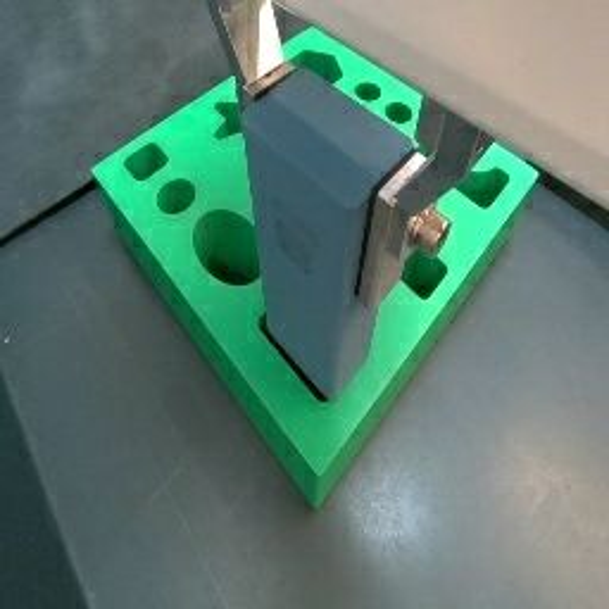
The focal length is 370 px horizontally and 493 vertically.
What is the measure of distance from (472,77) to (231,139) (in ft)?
0.785

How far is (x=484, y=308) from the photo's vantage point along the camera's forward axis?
0.890ft

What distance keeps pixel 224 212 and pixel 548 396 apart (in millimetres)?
231

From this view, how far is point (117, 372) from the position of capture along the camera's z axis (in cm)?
25.0

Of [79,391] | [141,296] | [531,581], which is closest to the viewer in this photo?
[531,581]

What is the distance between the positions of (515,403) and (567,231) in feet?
0.462

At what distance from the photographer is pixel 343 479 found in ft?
0.714

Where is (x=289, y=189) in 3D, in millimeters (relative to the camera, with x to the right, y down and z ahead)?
(-3, -29, 121)

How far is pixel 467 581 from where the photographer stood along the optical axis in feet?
0.637

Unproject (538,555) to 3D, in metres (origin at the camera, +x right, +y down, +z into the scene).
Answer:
(0.130, 0.101, 0.199)

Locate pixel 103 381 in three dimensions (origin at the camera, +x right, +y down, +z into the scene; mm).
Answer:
(-129, 37, 247)

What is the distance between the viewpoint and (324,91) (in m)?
0.127

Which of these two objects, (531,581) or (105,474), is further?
(105,474)

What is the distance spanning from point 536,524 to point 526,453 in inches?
1.22

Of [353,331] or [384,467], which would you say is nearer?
[353,331]

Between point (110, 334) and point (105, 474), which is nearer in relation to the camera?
point (105, 474)

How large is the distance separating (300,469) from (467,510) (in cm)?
10.0

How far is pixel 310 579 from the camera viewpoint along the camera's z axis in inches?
7.68

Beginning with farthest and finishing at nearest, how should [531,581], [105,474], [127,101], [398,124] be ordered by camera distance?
[127,101] → [398,124] → [105,474] → [531,581]

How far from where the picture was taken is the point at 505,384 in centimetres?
24.4

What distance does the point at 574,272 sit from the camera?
0.286 m

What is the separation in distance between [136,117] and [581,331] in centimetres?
38.9

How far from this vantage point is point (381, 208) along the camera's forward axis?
0.351 feet
